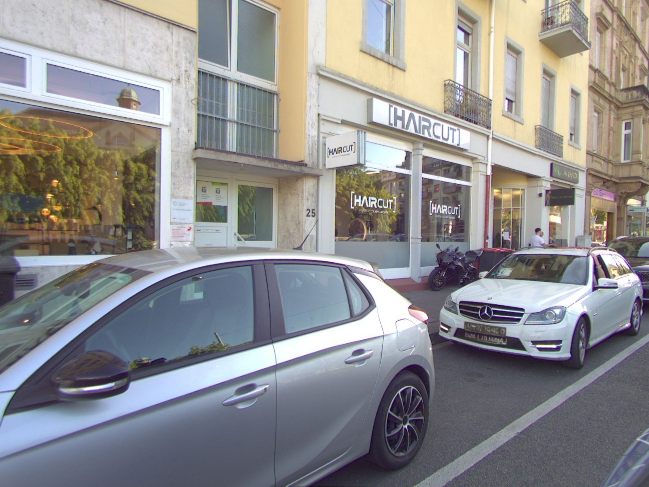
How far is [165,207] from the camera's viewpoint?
602cm

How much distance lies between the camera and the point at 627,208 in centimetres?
2241

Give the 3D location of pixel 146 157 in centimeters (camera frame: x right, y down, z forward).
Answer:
(-316, -147, 713)

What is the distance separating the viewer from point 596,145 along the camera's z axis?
762 inches

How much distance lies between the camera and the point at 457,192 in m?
12.1

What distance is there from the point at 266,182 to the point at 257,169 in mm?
637

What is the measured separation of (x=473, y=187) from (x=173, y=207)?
9114 mm

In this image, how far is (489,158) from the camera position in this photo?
12097mm

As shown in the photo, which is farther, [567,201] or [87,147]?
[567,201]

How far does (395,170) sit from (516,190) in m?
11.1

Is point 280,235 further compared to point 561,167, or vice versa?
point 561,167

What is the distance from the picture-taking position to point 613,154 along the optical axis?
2018cm

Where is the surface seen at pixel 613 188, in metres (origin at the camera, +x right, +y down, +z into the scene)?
(14.73, -2.72, 20.47)

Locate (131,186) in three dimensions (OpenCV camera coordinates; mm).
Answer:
(-3740, -1074, 7800)

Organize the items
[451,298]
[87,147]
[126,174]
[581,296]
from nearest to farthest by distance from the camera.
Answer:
1. [581,296]
2. [451,298]
3. [126,174]
4. [87,147]

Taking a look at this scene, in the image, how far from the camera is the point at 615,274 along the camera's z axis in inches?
239

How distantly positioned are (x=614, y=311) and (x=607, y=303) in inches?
15.3

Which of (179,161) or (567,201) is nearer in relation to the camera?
(179,161)

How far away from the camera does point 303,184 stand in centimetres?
772

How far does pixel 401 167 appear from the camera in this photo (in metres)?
9.86

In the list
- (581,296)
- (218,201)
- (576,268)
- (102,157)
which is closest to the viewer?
(581,296)

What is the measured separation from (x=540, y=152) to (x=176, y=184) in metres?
13.4

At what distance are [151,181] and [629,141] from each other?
25487 millimetres
